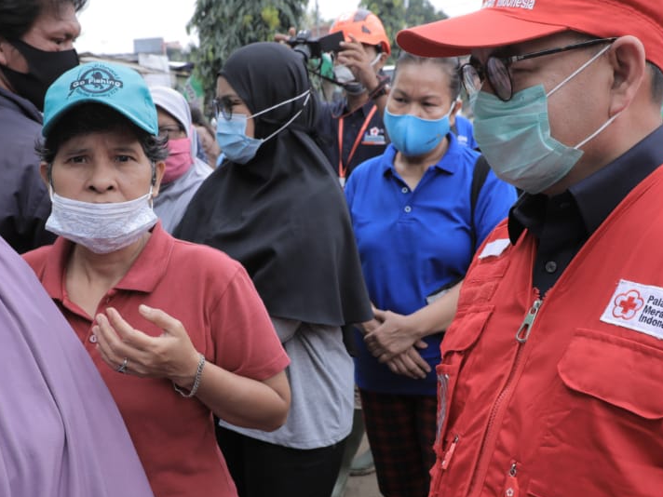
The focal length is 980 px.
The eyeglasses at (505, 68) vs the person holding camera at (359, 92): is the first one nearer the camera? (Y/N)
Answer: Y
Determine whether the red shirt sleeve at (245, 331) or the light blue face mask at (527, 137) is closer to the camera.
Answer: light blue face mask
distance from camera to the red baseball cap at (562, 0)? Use metres.
Answer: 0.95
Is the surface at (438, 129) less than 3m from the camera? (Y/N)
Answer: Y
Quick check: how far is the red baseball cap at (562, 0) from the eyeglasses at (505, 68)? Use metres.
Answer: 0.08
Tell me if the surface at (140, 402) is nearer to the camera than 3m. (Y/N)
Answer: Y
the camera and the surface at (612, 173) less than 2m apart? (Y/N)
Answer: Y
